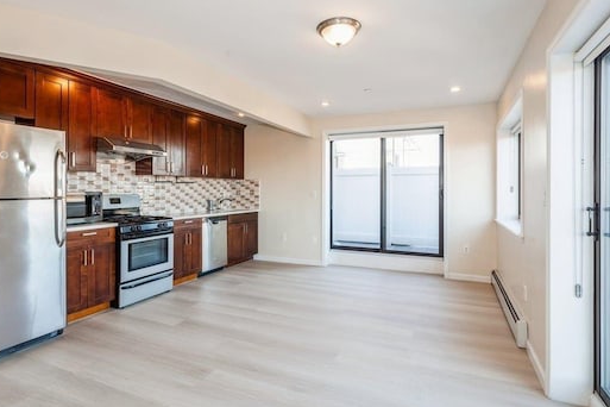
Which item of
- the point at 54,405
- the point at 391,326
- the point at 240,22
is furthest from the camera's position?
the point at 391,326

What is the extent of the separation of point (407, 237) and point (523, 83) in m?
3.20

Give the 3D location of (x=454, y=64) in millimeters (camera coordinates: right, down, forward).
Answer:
(1425, -1330, 3396)

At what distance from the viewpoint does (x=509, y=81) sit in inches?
149

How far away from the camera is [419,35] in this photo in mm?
2716

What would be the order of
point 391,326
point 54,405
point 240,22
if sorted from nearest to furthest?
point 54,405
point 240,22
point 391,326

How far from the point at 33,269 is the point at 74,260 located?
1.71 ft

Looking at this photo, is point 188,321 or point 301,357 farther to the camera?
point 188,321

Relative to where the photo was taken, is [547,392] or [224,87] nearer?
[547,392]

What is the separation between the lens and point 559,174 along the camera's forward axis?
213 centimetres

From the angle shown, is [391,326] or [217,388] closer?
[217,388]

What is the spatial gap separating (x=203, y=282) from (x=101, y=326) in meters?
1.62

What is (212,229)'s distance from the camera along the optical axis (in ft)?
16.8

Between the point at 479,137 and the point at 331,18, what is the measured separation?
3393mm

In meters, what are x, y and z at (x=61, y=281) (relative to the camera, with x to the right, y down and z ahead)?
(-2.06, 0.66, 2.91)

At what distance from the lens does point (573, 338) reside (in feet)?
7.10

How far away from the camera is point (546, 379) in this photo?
2.28m

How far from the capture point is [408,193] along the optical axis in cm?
572

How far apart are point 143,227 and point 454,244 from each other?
162 inches

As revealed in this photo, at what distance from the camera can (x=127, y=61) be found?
2.62 meters

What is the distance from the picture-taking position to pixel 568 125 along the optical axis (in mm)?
2099

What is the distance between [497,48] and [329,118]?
299 cm

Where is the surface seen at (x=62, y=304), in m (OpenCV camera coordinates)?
(-2.06, 0.85, 2.93)
